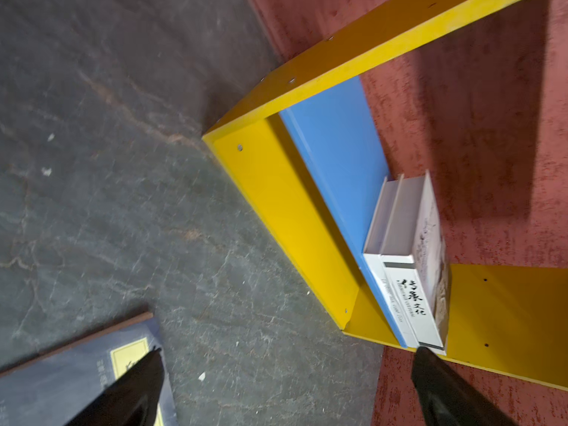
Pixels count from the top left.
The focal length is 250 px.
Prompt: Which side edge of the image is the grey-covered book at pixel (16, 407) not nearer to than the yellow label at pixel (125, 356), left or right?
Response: right

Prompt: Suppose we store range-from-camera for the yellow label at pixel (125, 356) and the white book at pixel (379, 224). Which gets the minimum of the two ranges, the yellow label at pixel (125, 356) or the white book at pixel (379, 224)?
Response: the yellow label

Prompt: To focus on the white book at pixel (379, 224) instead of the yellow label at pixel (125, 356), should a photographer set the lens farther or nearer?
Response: farther

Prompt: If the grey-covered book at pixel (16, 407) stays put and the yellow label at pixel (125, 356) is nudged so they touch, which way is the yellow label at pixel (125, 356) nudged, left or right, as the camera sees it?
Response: left

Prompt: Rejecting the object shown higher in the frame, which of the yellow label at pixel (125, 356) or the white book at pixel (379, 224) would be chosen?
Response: the yellow label

